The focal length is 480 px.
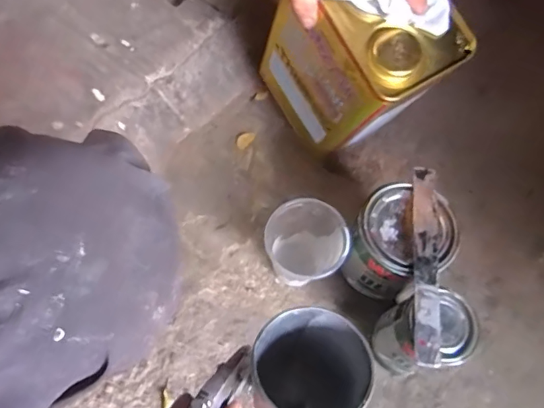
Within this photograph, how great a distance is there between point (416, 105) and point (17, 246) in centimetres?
64.3

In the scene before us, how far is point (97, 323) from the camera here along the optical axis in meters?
0.19

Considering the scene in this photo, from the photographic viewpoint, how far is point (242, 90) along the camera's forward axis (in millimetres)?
705

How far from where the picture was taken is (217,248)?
2.009ft

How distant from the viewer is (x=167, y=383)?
1.782 ft

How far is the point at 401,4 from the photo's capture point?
404 mm

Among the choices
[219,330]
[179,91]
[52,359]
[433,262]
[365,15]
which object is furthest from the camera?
[179,91]

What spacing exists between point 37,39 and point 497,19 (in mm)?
707

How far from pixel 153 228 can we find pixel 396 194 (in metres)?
0.35

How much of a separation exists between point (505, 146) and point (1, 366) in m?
0.72

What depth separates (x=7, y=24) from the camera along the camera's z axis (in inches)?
26.23

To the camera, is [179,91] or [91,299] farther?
[179,91]

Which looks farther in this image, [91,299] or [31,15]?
[31,15]

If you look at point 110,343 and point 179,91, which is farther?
point 179,91

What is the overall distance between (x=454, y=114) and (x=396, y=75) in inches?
13.80

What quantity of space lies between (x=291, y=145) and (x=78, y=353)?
525mm

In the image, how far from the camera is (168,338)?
56.6cm

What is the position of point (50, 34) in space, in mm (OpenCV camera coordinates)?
(-320, -245, 665)

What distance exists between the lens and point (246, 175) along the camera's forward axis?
663mm

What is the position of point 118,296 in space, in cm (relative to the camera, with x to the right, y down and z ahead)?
(-6.6, 3.9, 19.8)

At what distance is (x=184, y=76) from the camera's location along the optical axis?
0.67m

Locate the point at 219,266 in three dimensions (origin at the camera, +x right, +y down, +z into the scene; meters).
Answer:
(-0.068, 0.080, 0.607)

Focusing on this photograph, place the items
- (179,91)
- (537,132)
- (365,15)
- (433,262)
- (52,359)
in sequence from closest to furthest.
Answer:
1. (52,359)
2. (365,15)
3. (433,262)
4. (179,91)
5. (537,132)
